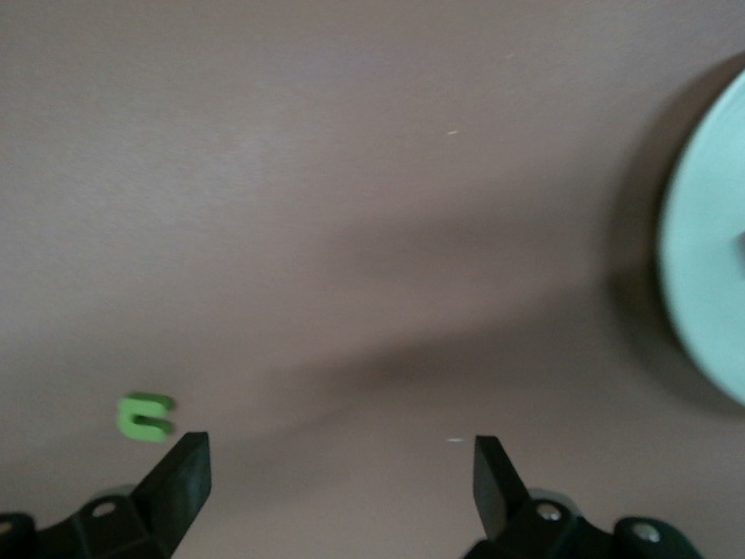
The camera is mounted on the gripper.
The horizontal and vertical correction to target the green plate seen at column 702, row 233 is seven inches to the right and three inches up.
